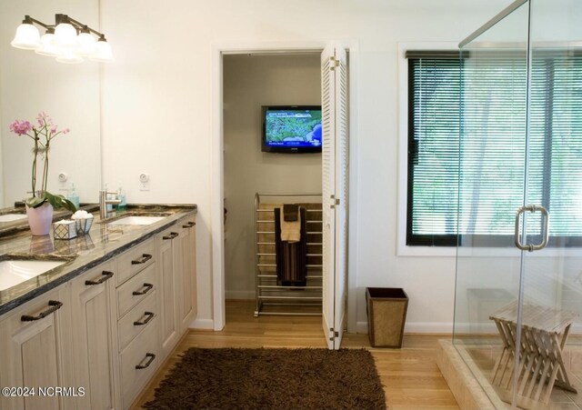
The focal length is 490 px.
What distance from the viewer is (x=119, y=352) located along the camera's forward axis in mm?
2307

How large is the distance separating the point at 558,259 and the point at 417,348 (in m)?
1.63

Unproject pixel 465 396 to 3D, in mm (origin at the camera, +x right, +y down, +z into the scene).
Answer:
(928, 1022, 2590)

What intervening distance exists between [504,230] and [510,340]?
519mm

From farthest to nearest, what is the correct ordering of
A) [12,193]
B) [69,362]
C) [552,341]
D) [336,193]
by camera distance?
[336,193], [12,193], [552,341], [69,362]

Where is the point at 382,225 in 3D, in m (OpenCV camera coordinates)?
(0.70, 0.15, 3.72)

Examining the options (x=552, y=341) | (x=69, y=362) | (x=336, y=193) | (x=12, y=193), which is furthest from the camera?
(x=336, y=193)

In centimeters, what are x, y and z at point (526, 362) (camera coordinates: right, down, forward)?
(107, 72, 221)

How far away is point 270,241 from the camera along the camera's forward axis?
14.9 ft

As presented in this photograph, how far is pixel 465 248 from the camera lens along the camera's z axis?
288cm

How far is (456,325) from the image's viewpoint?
10.0 feet

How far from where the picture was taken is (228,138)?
4656 mm

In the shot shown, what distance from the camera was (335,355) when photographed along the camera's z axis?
333 centimetres

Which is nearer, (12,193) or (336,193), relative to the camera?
(12,193)

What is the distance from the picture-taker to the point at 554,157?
209cm

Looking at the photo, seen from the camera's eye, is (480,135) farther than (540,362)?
Yes

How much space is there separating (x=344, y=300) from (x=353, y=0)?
225 cm

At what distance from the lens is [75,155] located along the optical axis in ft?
10.6

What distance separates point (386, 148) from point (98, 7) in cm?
241

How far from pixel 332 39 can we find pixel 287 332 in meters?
2.26

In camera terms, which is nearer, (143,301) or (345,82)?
(143,301)

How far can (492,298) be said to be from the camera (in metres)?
2.52

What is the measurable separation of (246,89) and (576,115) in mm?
3132
